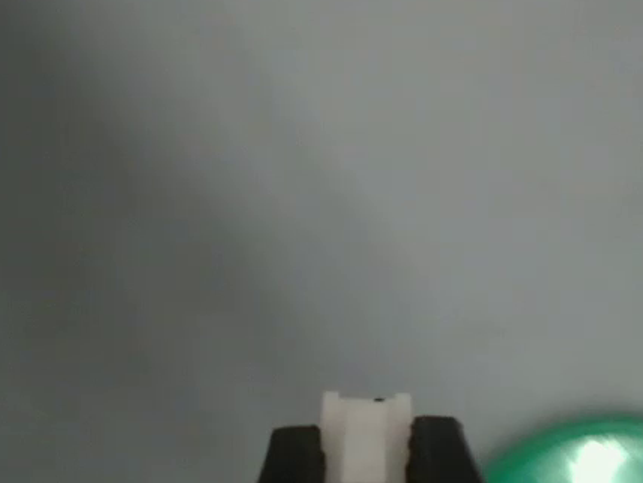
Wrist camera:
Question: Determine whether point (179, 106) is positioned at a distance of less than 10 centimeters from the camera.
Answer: no

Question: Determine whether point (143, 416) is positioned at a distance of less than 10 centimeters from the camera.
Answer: no

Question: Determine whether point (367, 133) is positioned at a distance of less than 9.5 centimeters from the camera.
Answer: no

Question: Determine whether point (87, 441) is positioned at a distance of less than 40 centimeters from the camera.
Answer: yes

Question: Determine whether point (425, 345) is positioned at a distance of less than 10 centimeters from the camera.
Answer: no

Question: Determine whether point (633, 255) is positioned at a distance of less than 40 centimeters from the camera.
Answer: yes

